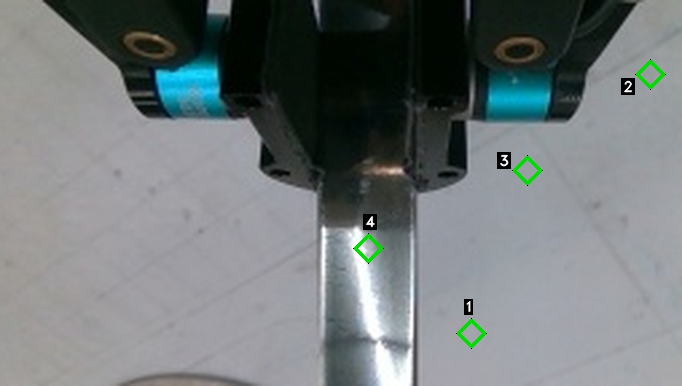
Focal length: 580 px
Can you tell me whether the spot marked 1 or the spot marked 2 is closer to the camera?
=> In the depth comparison of the spot marked 1 and the spot marked 2, the closer one is the spot marked 2.
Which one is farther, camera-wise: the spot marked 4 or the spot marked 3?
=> Measured from the camera, the farther of the spot marked 4 and the spot marked 3 is the spot marked 3.
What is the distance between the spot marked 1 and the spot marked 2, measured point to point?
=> As the crow flies, the spot marked 1 to the spot marked 2 is 140 millimeters.
